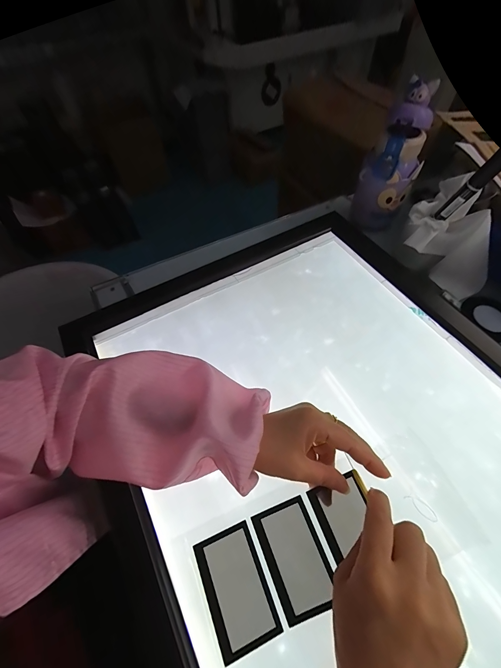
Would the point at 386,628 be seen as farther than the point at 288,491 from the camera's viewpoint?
No

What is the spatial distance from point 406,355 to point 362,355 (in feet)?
0.18

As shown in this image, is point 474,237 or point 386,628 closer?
point 386,628

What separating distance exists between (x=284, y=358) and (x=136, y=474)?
0.699 feet

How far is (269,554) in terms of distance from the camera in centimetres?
25.9

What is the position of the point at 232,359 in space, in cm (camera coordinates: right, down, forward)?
(-2.4, 3.4, 38.0)

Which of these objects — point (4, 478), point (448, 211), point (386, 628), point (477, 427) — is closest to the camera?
point (386, 628)

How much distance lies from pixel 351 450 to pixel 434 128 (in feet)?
2.50

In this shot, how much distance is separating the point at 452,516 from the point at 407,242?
1.168 ft

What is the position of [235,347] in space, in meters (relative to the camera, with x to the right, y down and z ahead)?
(-0.020, 0.018, 0.387)

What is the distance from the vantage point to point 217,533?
26.4cm

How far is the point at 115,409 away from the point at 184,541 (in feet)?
0.45

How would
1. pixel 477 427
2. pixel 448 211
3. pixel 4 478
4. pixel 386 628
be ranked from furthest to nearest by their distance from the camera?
pixel 448 211
pixel 477 427
pixel 4 478
pixel 386 628

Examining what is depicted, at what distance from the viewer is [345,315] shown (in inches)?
16.03

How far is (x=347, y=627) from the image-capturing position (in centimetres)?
19.4

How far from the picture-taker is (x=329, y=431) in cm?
24.6

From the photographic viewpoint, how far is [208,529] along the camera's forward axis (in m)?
0.27

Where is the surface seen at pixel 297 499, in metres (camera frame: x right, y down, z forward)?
(0.044, 0.157, 0.268)

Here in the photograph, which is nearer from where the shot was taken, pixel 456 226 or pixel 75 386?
pixel 75 386

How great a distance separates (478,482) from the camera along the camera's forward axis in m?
0.29

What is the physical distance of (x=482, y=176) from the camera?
13.74 inches

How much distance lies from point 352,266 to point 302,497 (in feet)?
1.12

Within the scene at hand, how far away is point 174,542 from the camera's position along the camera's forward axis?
0.26 metres
